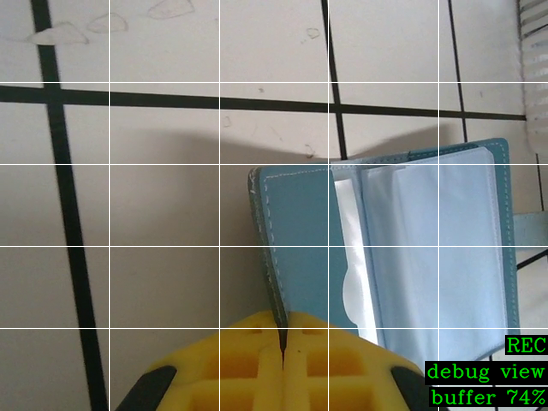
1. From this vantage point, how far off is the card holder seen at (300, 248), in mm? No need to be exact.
96
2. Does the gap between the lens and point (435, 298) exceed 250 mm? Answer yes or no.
No.
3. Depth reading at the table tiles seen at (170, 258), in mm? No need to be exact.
99
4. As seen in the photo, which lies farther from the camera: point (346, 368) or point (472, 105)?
point (472, 105)
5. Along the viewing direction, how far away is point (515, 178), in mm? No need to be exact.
227
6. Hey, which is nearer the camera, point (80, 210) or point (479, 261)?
point (80, 210)
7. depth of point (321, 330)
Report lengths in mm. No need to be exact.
80
